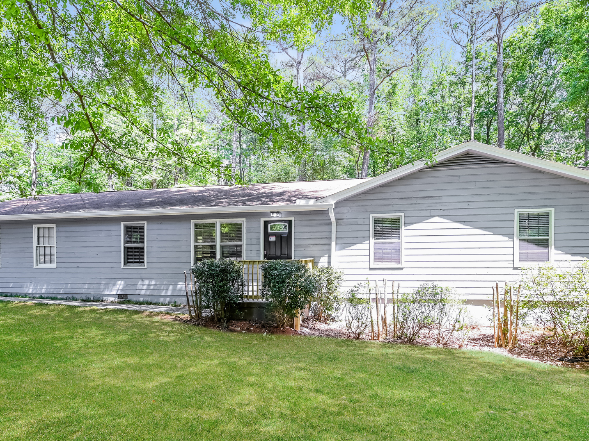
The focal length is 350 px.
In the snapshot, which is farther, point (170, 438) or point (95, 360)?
point (95, 360)

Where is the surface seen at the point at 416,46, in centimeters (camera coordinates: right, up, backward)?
(733, 1049, -2078)

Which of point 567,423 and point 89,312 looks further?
point 89,312

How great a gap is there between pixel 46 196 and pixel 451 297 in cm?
1508

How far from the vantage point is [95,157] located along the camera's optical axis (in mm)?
4924

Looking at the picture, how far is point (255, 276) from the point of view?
9222mm

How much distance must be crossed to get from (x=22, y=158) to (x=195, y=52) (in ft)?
60.4

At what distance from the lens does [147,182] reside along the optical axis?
2368 centimetres

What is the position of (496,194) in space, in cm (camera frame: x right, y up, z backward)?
(483, 62, -835)

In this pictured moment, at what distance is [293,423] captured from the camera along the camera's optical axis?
3.50 meters

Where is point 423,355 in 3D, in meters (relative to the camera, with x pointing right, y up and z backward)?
(2.08, -2.16, -5.70)

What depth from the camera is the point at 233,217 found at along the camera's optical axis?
10047 mm

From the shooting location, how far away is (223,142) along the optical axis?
2784 cm

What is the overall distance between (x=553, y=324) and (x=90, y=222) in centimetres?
1186

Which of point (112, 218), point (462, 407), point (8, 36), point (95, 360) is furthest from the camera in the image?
point (112, 218)

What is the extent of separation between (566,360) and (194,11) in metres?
8.21

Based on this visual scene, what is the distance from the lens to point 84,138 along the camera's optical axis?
4.59 meters

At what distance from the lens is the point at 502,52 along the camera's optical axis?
19.2 m

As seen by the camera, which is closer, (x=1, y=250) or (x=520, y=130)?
(x=1, y=250)

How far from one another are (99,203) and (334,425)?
11.2 metres

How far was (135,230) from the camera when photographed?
1073 centimetres

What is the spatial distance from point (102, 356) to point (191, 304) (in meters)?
4.51

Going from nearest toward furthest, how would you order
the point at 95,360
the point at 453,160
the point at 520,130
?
the point at 95,360
the point at 453,160
the point at 520,130
